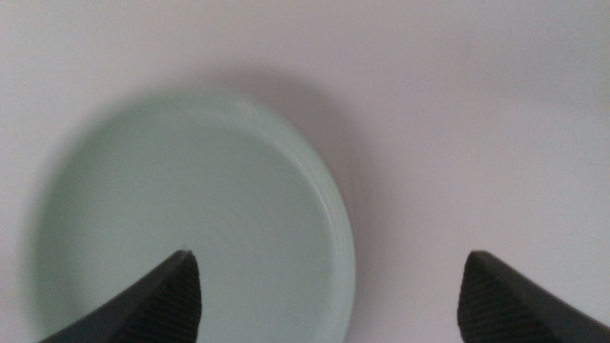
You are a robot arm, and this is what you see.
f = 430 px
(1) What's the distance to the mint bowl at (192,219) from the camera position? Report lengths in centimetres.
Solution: The depth of the mint bowl at (192,219) is 25.5 cm.
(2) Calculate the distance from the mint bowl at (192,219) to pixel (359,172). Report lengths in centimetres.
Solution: Pixel (359,172) lies at a distance from the mint bowl at (192,219) of about 10.2 cm.
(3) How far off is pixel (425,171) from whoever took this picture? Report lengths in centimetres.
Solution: In camera coordinates, pixel (425,171) has a depth of 24.2 cm.
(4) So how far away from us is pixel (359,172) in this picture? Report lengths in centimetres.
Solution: The range from the camera to pixel (359,172) is 24.6 cm.
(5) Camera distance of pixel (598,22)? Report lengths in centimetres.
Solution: The distance between the camera and pixel (598,22) comes out to 23.3 cm.
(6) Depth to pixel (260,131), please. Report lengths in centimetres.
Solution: Seen from the camera, pixel (260,131) lies at a depth of 25.1 cm.
